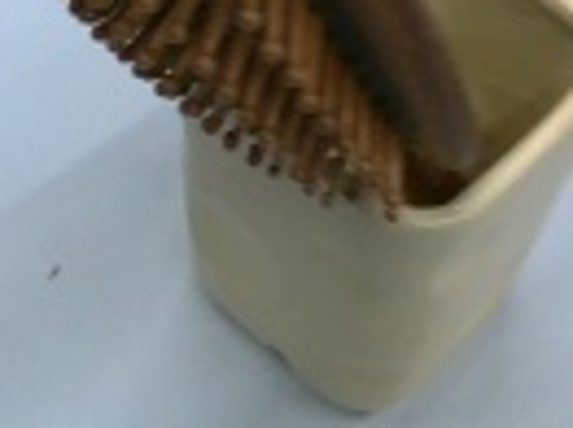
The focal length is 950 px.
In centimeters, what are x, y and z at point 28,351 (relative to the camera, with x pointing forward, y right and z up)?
(28.2, -7.6, -4.0)

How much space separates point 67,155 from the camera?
319mm

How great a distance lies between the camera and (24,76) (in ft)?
1.10

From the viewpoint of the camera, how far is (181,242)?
0.997 feet

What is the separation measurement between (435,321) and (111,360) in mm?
102

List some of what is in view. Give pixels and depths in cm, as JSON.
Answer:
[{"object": "cup", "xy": [408, 229], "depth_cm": 18.9}]

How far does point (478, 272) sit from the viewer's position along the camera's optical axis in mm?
230

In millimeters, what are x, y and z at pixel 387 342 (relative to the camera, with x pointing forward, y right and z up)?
(234, 24, -30)

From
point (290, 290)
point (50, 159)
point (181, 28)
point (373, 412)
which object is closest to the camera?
point (181, 28)

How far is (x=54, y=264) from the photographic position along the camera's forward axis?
0.976ft

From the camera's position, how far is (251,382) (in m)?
0.28

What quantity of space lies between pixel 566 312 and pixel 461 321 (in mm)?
60

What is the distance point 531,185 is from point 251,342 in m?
0.11

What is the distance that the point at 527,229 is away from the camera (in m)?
0.24

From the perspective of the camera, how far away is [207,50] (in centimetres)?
13.1

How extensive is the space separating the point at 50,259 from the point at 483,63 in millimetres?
145

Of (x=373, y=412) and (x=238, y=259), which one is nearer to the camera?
(x=238, y=259)

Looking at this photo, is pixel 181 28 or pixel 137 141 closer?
pixel 181 28
